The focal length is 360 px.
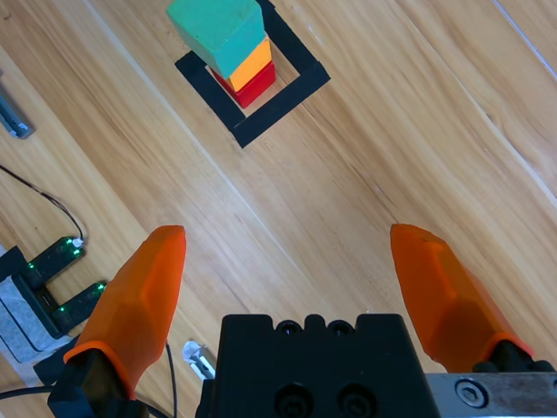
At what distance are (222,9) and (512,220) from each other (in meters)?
0.295

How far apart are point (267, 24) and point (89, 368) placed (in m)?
0.325

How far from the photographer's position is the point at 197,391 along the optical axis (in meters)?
0.329

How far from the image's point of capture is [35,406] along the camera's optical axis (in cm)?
33.5

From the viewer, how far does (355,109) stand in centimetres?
32.4

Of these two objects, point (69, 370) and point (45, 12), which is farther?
point (45, 12)

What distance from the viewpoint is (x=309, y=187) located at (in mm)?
326

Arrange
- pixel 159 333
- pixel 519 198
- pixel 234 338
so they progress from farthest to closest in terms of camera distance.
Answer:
pixel 519 198
pixel 159 333
pixel 234 338

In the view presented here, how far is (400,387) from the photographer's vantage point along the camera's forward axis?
0.218ft

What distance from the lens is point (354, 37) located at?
32.4cm

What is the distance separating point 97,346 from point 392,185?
287 mm

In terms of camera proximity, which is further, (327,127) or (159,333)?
(327,127)

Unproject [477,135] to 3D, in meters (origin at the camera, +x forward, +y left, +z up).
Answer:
(0.320, -0.178, 0.065)

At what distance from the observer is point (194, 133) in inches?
12.98

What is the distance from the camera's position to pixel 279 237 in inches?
12.87

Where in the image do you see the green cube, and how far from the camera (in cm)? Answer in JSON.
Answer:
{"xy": [217, 29], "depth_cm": 20.8}

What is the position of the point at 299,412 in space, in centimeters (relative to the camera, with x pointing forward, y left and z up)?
(6.5, -0.4, -3.8)

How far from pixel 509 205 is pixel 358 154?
0.143 meters
